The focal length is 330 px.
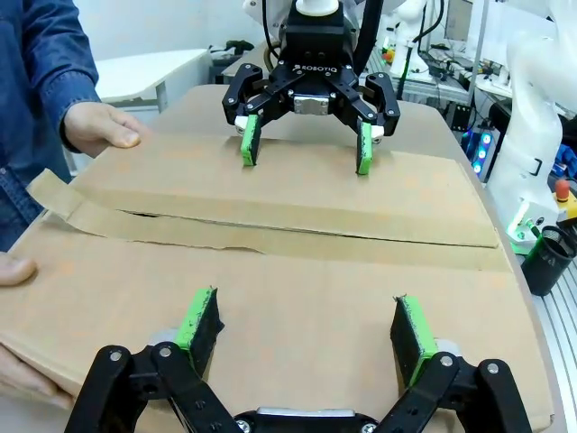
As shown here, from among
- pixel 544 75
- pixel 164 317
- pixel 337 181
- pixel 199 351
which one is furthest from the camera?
pixel 544 75

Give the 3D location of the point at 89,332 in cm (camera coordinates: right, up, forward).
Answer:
(-10.4, -5.8, 14.3)

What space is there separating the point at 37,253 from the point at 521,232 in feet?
2.380

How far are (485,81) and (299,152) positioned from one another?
1.517 metres

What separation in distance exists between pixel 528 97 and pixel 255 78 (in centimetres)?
48.1

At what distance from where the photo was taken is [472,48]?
130.9 centimetres

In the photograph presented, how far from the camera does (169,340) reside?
0.112 m

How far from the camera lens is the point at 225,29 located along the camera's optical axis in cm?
253.7

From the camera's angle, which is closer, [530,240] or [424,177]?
[424,177]

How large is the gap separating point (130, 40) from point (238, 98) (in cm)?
206.6

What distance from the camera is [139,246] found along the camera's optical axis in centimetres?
19.3

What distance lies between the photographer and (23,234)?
7.69 inches

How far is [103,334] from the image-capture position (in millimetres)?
143

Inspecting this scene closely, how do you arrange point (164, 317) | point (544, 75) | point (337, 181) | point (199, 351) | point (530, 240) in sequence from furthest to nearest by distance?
point (530, 240) → point (544, 75) → point (337, 181) → point (164, 317) → point (199, 351)

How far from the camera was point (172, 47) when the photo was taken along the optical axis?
7.261 feet

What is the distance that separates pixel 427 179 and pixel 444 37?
2.199 metres

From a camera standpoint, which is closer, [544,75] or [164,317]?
[164,317]

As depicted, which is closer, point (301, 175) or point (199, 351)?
point (199, 351)

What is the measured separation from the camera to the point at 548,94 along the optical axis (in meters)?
0.390

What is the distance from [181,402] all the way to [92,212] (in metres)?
0.186

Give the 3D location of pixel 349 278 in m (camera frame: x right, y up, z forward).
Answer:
(0.034, -0.032, 0.180)

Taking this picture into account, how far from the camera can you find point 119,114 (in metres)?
0.315

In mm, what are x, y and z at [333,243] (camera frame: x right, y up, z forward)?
(27, -14, 201)
